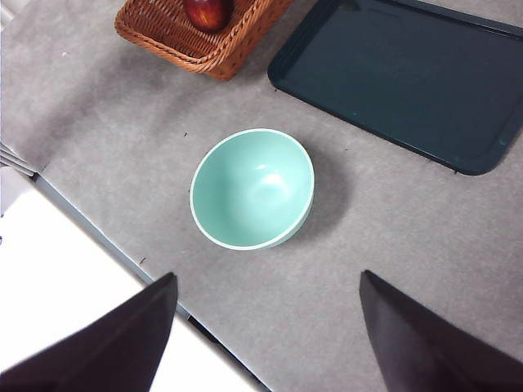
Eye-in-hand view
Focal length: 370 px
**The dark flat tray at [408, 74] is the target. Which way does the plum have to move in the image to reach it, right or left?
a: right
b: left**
a

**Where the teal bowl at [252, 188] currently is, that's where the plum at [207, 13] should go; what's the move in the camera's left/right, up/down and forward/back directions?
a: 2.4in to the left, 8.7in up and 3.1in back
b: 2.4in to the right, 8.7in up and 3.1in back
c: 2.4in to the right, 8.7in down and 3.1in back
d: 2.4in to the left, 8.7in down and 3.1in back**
c

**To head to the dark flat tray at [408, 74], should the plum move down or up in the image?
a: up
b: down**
b

